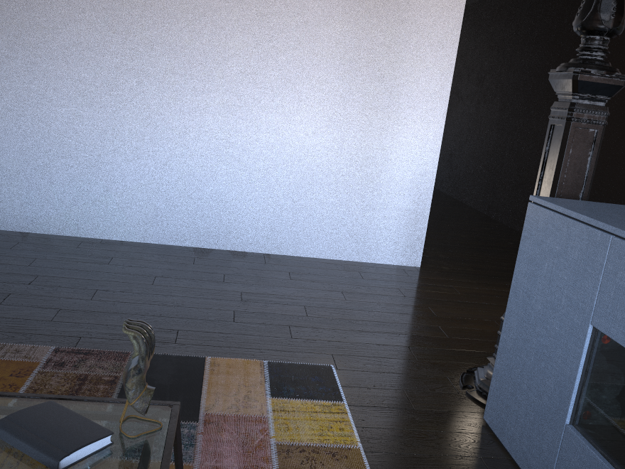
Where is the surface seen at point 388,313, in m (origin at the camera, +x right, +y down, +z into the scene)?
(0.41, 0.42, 3.35)

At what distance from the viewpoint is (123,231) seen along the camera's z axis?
409 centimetres

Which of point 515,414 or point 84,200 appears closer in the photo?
point 515,414

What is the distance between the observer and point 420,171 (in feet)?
13.9

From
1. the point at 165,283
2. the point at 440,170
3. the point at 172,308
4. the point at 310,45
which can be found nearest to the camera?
the point at 172,308

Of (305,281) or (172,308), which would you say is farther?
(305,281)

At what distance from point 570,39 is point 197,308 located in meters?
4.38

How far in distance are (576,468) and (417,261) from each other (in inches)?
107

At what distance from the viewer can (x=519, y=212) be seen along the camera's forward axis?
20.6 feet

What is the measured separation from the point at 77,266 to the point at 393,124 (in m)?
2.15

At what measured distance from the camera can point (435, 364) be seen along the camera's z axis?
275 centimetres

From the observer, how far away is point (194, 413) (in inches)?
81.5

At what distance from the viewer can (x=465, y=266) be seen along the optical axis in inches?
181

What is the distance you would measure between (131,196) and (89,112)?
57 centimetres

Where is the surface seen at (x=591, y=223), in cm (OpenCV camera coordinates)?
(77, -3, 174)

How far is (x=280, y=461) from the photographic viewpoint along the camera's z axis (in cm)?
186

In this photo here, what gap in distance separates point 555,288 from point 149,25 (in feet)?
9.68

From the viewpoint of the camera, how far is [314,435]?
2.04m

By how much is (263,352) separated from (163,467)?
154 cm

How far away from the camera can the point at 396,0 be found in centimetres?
397

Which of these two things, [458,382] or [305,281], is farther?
[305,281]

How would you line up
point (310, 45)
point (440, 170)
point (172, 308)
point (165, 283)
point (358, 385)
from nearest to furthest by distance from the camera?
1. point (358, 385)
2. point (172, 308)
3. point (165, 283)
4. point (310, 45)
5. point (440, 170)

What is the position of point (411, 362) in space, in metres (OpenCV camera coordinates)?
(0.43, 0.56, 2.75)
